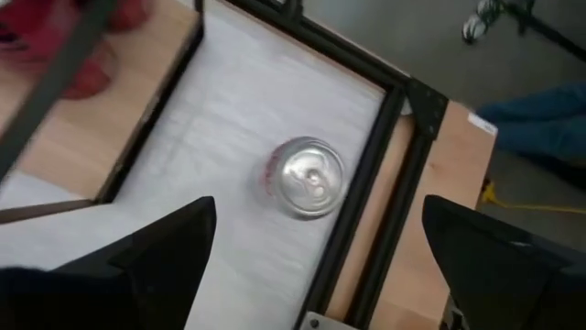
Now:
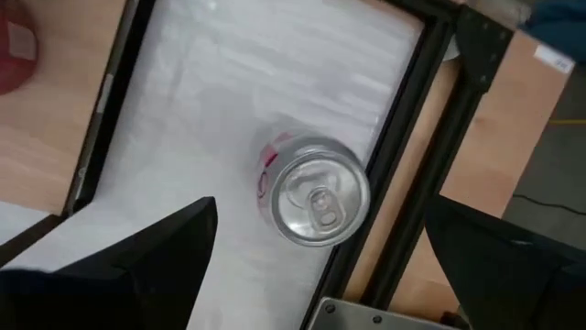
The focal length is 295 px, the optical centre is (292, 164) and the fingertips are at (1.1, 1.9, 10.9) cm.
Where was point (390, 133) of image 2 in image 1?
[363, 167]
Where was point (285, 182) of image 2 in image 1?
[288, 161]
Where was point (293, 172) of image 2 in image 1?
[294, 155]
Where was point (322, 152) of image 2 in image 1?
[315, 144]
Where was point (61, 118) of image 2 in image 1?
[115, 122]
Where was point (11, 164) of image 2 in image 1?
[66, 152]
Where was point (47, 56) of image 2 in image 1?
[118, 79]
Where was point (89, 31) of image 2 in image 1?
[151, 66]
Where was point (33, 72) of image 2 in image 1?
[105, 88]
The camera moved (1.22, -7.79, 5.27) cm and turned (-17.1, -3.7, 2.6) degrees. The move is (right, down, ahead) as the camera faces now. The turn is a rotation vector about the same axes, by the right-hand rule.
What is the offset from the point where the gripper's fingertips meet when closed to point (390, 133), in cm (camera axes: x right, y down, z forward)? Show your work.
Match in image 1: (363, 167)
Lens distortion: small
Without the rotation = (363, 167) rotated by (17.1, 3.7, -2.6) degrees = (385, 72)
Disparity in y = 72 - 133 = -61 px
Pixels from centre = 72 - 164 = -92 px
Depth = (focal length * move down - pixels from centre * move ahead) / disparity = (295 * (-7.79) - (-92) * 5.27) / (-61) = (-2298.05 - (-484.84)) / (-61) = -1813.21 / (-61) = 29.7 cm
Right of the camera = (x - centre x) * depth / focal length = (390 - 292) * 29.7 / 295 = 9.9 cm
Down from the camera = (y - centre y) * depth / focal length = (133 - 164) * 29.7 / 295 = -3.1 cm
From the fingertips = (right, down, depth) - fingertips = (9.9, -3.1, 29.7) - (1.1, 1.9, 10.9) = (8.8, -5.0, 18.8) cm
Between the fingers? no
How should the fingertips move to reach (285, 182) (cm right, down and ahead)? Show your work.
Match in image 1: (288, 161)
Lens distortion: small
Without the rotation = (288, 161) rotated by (17.1, 3.7, -2.6) degrees = (305, 70)
Disparity in y = 70 - 182 = -112 px
Pixels from centre = 70 - 164 = -94 px
Depth = (focal length * move down - pixels from centre * move ahead) / disparity = (295 * (-7.79) - (-94) * 5.27) / (-112) = (-2298.05 - (-495.38)) / (-112) = -1802.67 / (-112) = 16.1 cm
Right of the camera = (x - centre x) * depth / focal length = (285 - 292) * 16.1 / 295 = -0.4 cm
Down from the camera = (y - centre y) * depth / focal length = (182 - 164) * 16.1 / 295 = 1.0 cm
From the fingertips = (right, down, depth) - fingertips = (-0.4, 1.0, 16.1) - (1.1, 1.9, 10.9) = (-1.5, -0.9, 5.2) cm
Between the fingers? no
